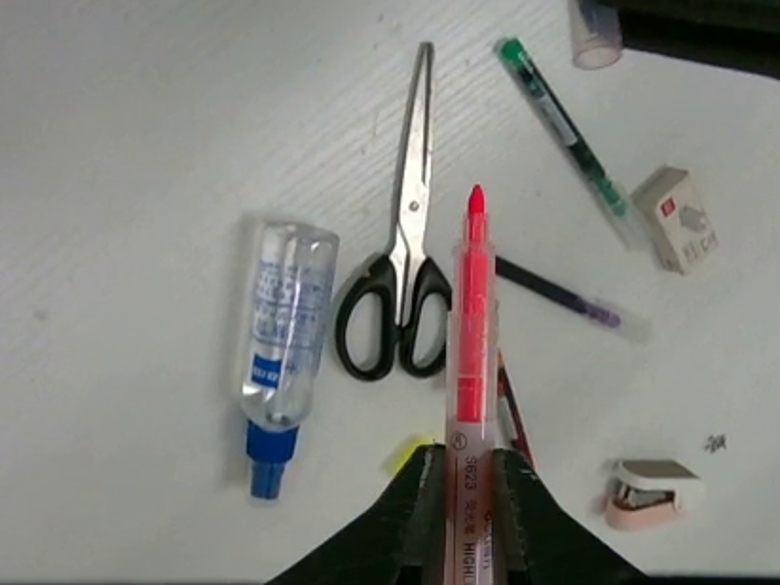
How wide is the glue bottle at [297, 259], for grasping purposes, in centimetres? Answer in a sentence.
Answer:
A grasp on the glue bottle at [297, 259] requires a jaw opening of about 3.2 centimetres.
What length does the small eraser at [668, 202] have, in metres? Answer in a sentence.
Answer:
At its longest, the small eraser at [668, 202] measures roughly 0.058 metres.
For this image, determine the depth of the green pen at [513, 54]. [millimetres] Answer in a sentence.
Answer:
The green pen at [513, 54] is at a depth of 343 millimetres.
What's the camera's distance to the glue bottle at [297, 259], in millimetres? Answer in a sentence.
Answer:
The camera sees the glue bottle at [297, 259] at a depth of 306 millimetres.
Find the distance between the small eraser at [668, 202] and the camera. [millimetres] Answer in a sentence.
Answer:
Measured from the camera, the small eraser at [668, 202] is 405 millimetres away.
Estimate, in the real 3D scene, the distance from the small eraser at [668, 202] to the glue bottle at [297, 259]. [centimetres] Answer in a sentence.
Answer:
The distance separating the small eraser at [668, 202] and the glue bottle at [297, 259] is roughly 20.9 centimetres.
